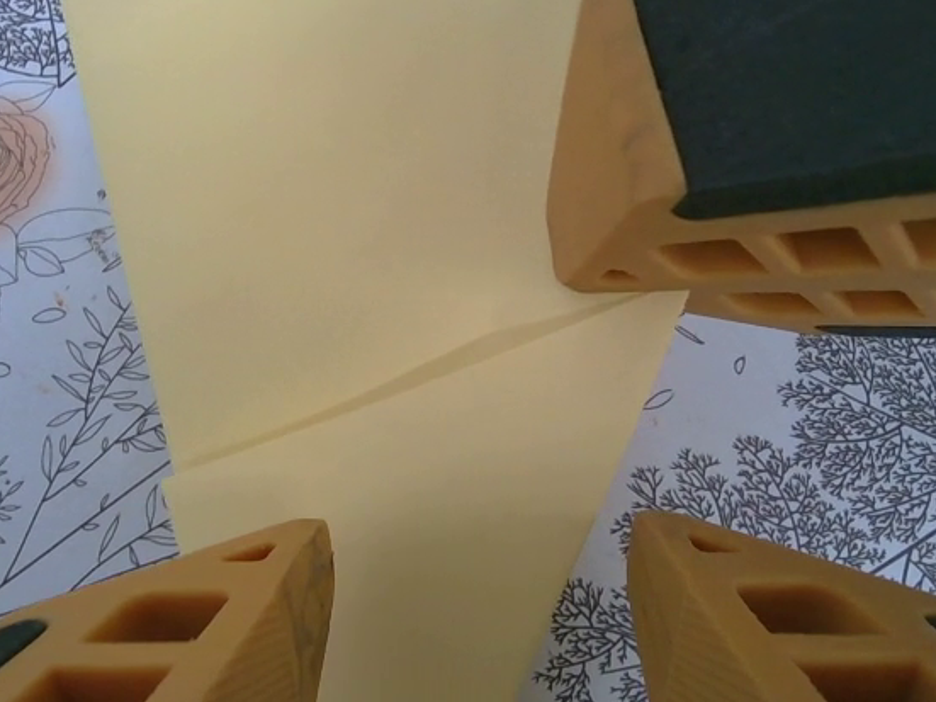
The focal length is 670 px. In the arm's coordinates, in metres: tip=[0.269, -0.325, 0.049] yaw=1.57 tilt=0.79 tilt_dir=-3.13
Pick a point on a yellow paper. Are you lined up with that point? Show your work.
Yellow paper: pixel (457, 490)
Spot straight below the gripper: (484, 547)
Offset right in the picture ≈ -0.005 m
Offset up in the picture ≈ 0.010 m
Picture right, in the arm's axes = (cos(yaw), sin(yaw)) = (cos(1.57), sin(1.57)) = (0.001, 1.000)
Picture up, in the arm's axes = (-sin(yaw), cos(yaw)) = (-1.000, 0.001)
Move = offset right × picture right + offset up × picture up = -0.005 × (0.001, 1.000) + 0.010 × (-1.000, 0.001) = (-0.010, -0.005) m
Target = tip + move = (0.269, -0.325) + (-0.010, -0.005) = (0.259, -0.330) m
Distance to move = √((-0.010)² + (-0.005)²) = 0.011 m
Lined up (within 0.02 m)? 0.011 < 0.02, so yes
